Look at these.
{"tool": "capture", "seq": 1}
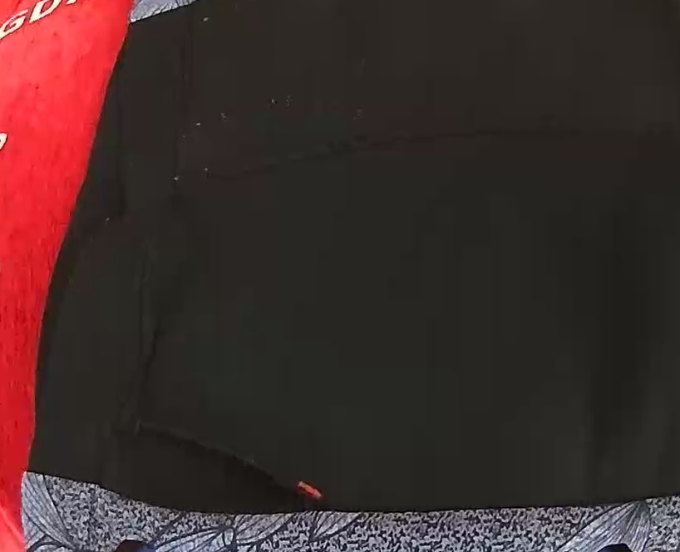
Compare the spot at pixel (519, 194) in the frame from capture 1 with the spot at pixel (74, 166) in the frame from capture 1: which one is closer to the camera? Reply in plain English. Of the two, the spot at pixel (519, 194) in the frame from capture 1 and the spot at pixel (74, 166) in the frame from capture 1, the one nearest the camera is the spot at pixel (519, 194) in the frame from capture 1.
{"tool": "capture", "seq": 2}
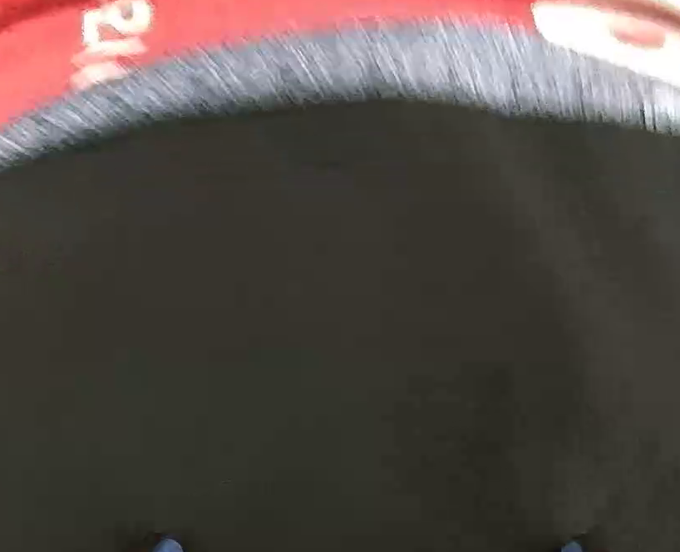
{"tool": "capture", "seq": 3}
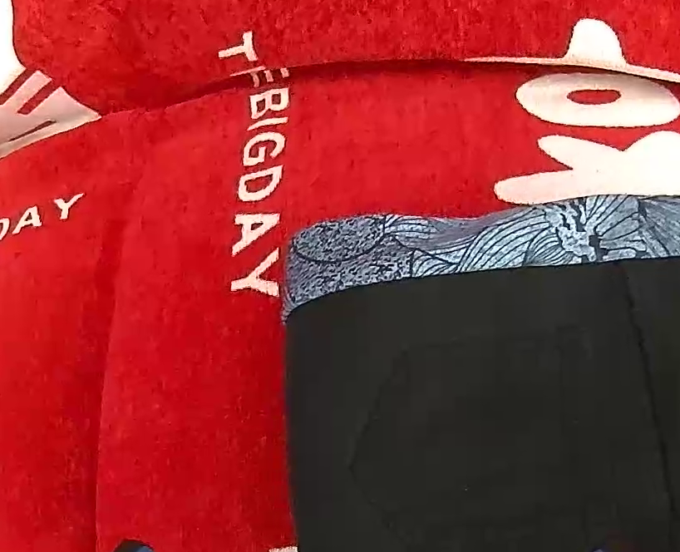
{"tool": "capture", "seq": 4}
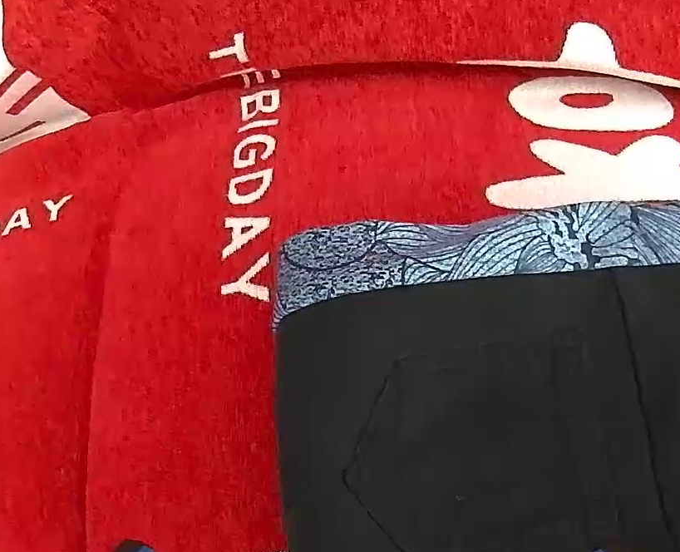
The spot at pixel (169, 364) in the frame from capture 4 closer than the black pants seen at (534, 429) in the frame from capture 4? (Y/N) N
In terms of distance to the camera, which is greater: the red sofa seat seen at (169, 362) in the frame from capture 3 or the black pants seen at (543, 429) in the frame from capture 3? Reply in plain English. From the camera's viewpoint, the farther of the red sofa seat seen at (169, 362) in the frame from capture 3 and the black pants seen at (543, 429) in the frame from capture 3 is the red sofa seat.
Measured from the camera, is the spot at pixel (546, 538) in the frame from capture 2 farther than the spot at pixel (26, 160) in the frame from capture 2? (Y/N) N
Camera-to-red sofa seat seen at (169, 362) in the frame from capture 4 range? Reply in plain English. The red sofa seat seen at (169, 362) in the frame from capture 4 sits 13.0 inches from the camera.
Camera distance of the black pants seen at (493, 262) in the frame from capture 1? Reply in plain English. The estimated depth of the black pants seen at (493, 262) in the frame from capture 1 from the camera is 6.6 inches.
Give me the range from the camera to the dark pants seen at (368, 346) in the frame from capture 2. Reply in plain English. In camera coordinates, the dark pants seen at (368, 346) in the frame from capture 2 has a depth of 5.3 inches.
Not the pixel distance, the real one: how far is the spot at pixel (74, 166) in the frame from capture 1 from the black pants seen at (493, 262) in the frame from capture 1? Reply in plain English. Taking depth into account, the spot at pixel (74, 166) in the frame from capture 1 and the black pants seen at (493, 262) in the frame from capture 1 are 8.9 inches apart.
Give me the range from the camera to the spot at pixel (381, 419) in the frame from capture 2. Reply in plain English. The estimated depth of the spot at pixel (381, 419) in the frame from capture 2 from the camera is 5.0 inches.
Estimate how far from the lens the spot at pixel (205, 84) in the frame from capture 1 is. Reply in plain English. The distance between the lens and the spot at pixel (205, 84) in the frame from capture 1 is 9.3 inches.
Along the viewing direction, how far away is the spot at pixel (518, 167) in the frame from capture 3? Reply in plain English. In camera coordinates, the spot at pixel (518, 167) in the frame from capture 3 has a depth of 13.1 inches.
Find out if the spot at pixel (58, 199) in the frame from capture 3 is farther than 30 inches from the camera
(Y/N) N
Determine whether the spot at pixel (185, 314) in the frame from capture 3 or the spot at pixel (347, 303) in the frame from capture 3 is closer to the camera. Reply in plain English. In the comparison between the spot at pixel (185, 314) in the frame from capture 3 and the spot at pixel (347, 303) in the frame from capture 3, the closer to the camera is the spot at pixel (347, 303) in the frame from capture 3.
